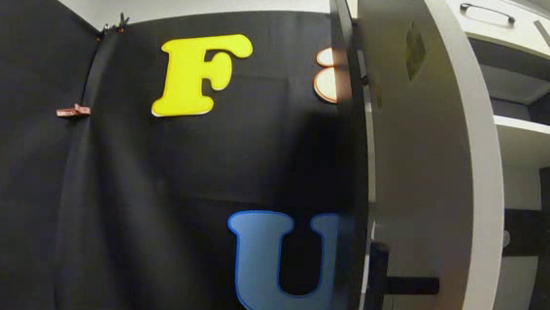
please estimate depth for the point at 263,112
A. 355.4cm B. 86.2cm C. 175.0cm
B. 86.2cm
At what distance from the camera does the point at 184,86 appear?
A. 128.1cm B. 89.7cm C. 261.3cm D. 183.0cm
B. 89.7cm
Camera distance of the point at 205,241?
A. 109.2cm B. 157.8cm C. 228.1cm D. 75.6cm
D. 75.6cm
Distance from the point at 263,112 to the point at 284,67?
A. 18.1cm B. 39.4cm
A. 18.1cm
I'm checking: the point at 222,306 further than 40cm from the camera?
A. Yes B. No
A. Yes
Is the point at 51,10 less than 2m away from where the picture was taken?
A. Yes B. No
A. Yes
